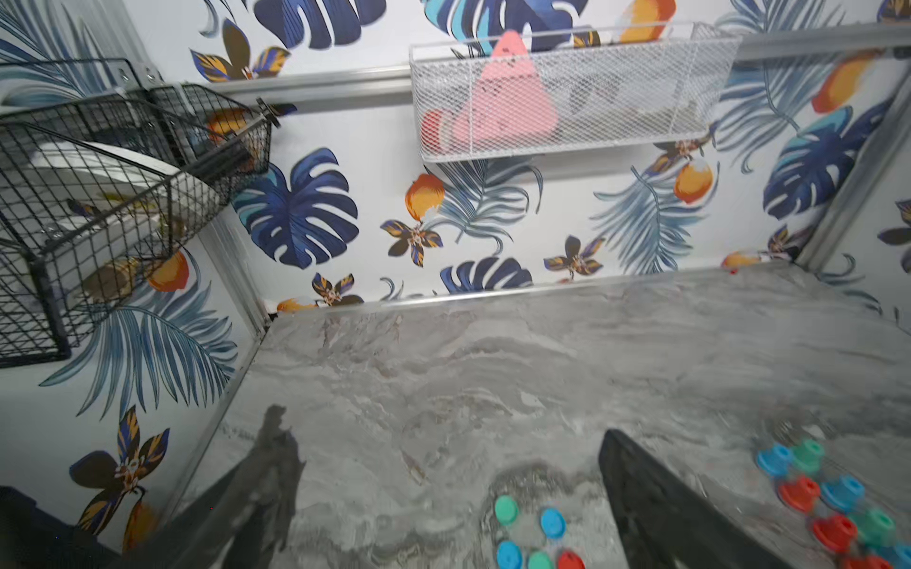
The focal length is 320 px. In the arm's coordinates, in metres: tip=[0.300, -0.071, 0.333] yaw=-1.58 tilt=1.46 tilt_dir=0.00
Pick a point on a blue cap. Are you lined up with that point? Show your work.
Blue cap: pixel (552, 520)
Spot straight below the gripper: below the image
Offset right in the image ~ 0.100 m
Offset up in the image ~ 0.099 m
Image right, in the arm's axes = (cos(yaw), sin(yaw)) = (cos(-1.58), sin(-1.58)) = (-0.009, -1.000)
Image up, in the arm's axes = (-sin(yaw), cos(yaw)) = (1.000, -0.009)
Move = offset right * image right + offset up * image up = 0.100 * (-0.009, -1.000) + 0.099 * (1.000, -0.009) = (0.098, -0.101) m
Goal = tip + move = (0.300, -0.071) + (0.098, -0.101) = (0.398, -0.172) m
Distance to move = sqrt(0.098**2 + (-0.101)**2) = 0.141 m
Lined up (within 0.02 m)? 0.141 >= 0.02, so no
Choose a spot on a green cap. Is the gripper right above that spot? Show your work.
Green cap: pixel (504, 508)
Spot straight below the gripper: below the image
Offset right in the image ~ 0.050 m
Offset up in the image ~ 0.110 m
Image right, in the arm's axes = (cos(yaw), sin(yaw)) = (cos(-1.58), sin(-1.58)) = (-0.009, -1.000)
Image up, in the arm's axes = (-sin(yaw), cos(yaw)) = (1.000, -0.009)
Move = offset right * image right + offset up * image up = 0.050 * (-0.009, -1.000) + 0.110 * (1.000, -0.009) = (0.110, -0.051) m
Goal = tip + move = (0.300, -0.071) + (0.110, -0.051) = (0.410, -0.122) m
Distance to move = sqrt(0.110**2 + (-0.051)**2) = 0.121 m
Lined up (within 0.02 m)? 0.121 >= 0.02, so no
